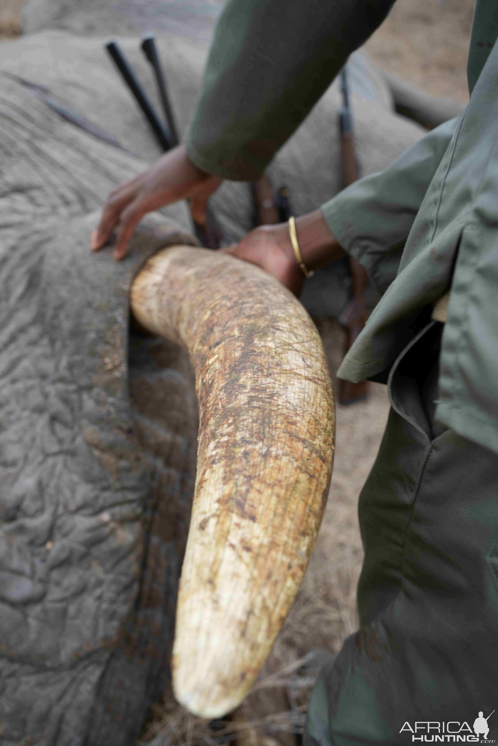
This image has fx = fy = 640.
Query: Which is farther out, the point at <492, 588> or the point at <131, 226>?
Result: The point at <131, 226>.
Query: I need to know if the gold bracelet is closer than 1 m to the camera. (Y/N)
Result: Y.
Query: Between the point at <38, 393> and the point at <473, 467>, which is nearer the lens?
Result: The point at <473, 467>.
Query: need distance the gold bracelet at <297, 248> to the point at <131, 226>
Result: About 0.173 m.
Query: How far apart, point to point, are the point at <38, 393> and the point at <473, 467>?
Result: About 0.409 m.
